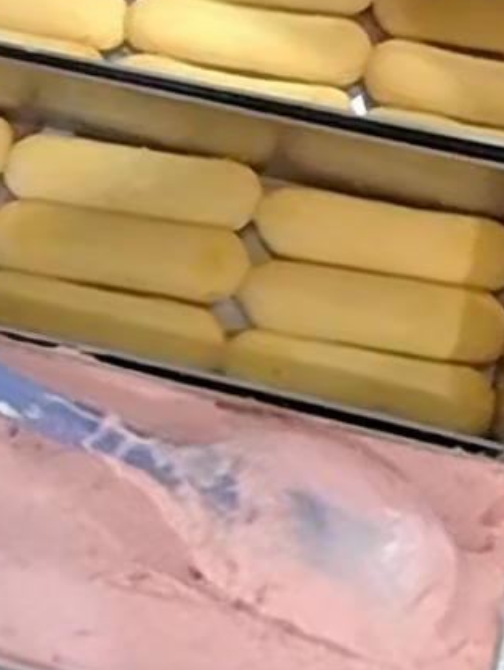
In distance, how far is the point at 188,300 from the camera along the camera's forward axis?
45.9 cm

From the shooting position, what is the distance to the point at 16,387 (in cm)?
35.9

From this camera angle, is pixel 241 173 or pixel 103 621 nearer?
pixel 103 621

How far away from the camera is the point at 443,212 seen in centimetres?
46.3

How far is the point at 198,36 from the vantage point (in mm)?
491

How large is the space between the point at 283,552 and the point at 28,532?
8.9 centimetres

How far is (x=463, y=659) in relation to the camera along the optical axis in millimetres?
382

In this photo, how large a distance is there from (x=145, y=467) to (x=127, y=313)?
0.357 feet

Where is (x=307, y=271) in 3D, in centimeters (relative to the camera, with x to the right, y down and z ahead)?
(2.2, -2.5, 45.9)

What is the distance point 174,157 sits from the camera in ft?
1.555

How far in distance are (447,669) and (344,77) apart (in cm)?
23.5

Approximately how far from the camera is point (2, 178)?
1.565 feet

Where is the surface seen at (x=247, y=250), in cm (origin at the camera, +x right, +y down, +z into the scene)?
(-0.2, -3.3, 46.3)

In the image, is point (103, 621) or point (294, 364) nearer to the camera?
point (103, 621)

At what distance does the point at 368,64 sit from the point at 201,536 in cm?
22.0

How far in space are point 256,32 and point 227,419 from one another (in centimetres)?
18.0

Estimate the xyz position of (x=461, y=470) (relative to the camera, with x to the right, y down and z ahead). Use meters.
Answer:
(0.069, 0.044, 0.395)

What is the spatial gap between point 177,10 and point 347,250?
13.1cm

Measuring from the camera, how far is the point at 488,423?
446 millimetres

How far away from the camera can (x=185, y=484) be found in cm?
36.2
